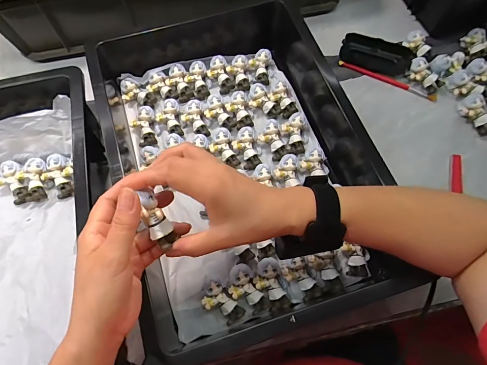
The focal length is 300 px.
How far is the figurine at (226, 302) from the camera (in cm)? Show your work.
Edges: (205, 289), (244, 316)
Actual span ≈ 5.7 cm
Span in the image = √((244 - 205)² + (316 - 289)²) = 47 px
Distance from the camera = focal length · actual span / span in the image = 300 · 5.7 / 47 = 36.4 cm
